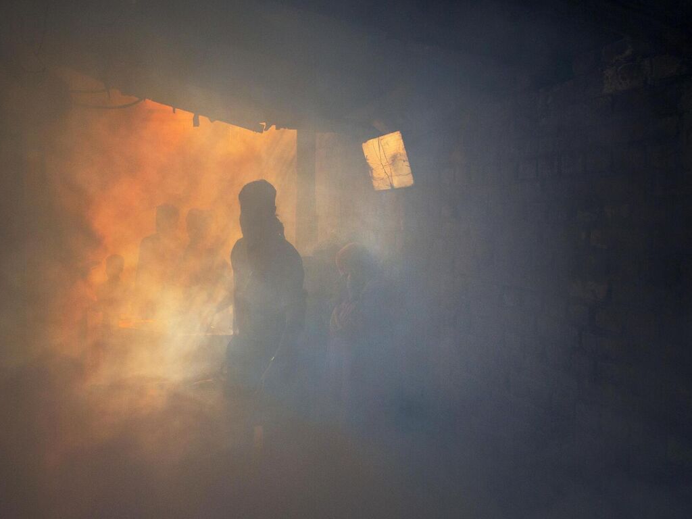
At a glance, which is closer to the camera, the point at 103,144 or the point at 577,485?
the point at 577,485

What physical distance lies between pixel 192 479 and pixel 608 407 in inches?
117

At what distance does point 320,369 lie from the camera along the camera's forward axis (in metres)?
5.95

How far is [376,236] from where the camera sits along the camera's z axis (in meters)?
5.61

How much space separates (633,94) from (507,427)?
257cm

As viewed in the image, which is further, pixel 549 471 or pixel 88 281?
pixel 88 281

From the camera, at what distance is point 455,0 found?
2.51 m

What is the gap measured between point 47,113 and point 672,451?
257 inches

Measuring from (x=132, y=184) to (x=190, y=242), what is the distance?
1861 mm

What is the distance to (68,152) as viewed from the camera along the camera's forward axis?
235 inches

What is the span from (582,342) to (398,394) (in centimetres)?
240

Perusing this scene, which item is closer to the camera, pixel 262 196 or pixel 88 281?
pixel 262 196

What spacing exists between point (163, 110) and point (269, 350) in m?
7.37

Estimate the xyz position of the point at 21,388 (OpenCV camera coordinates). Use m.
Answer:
(-3.01, 1.19, 3.99)

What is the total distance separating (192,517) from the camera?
10.0 ft

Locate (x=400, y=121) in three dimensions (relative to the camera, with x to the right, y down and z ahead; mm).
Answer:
(523, -1416, 4850)

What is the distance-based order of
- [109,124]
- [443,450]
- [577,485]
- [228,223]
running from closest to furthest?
[577,485] < [443,450] < [109,124] < [228,223]

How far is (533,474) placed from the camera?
3.71 meters

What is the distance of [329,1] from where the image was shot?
8.05 ft

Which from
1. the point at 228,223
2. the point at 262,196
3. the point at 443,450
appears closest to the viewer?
the point at 443,450

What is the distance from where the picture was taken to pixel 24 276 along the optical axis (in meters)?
4.48

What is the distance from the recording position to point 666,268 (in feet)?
9.20

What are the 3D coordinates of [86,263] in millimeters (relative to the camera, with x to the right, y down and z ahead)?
(-4040, 69, 6798)
